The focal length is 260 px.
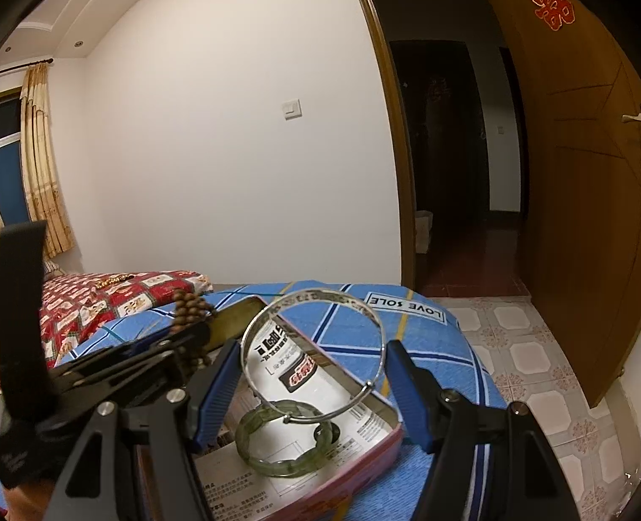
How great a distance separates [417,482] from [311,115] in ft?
4.144

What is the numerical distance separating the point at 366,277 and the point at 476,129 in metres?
2.104

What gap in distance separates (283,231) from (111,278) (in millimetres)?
888

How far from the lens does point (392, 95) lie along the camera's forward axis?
3.067 ft

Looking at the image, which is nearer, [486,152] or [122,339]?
[122,339]

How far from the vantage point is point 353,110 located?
1.016 m

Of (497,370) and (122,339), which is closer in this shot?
(122,339)

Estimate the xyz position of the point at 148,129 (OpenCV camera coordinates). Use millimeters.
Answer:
(-1117, -896, 1265)

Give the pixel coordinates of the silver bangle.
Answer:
(314, 353)

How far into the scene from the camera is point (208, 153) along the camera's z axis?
1.261m

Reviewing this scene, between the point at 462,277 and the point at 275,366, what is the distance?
1607 mm

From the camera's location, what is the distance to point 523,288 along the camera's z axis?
1227 mm

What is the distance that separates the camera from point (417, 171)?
2396mm

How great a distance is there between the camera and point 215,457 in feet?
0.443

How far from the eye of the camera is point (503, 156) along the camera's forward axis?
2064 millimetres

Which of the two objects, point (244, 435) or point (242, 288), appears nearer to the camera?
point (244, 435)

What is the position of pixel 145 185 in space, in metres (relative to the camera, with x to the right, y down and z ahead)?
(-1.206, -0.549, 1.449)

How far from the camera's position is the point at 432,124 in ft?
7.069
